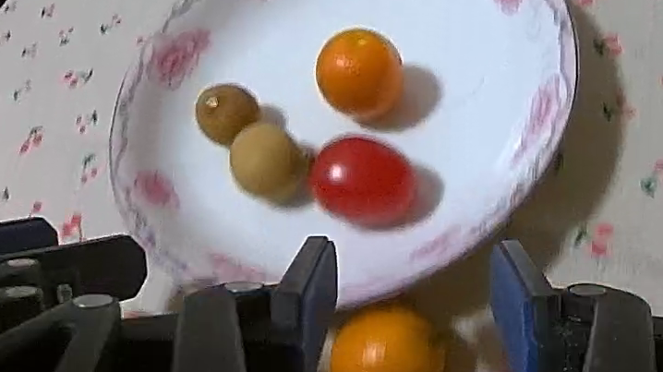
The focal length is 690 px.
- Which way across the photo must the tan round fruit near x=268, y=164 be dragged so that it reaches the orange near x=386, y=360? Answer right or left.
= right
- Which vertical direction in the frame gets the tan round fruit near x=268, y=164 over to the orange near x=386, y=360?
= down
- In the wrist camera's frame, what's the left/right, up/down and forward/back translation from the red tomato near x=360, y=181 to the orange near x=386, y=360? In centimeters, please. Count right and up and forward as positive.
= (0.9, -5.0, -3.4)
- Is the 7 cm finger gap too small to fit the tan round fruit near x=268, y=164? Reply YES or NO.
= NO
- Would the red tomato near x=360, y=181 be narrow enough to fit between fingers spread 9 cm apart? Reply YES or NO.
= YES
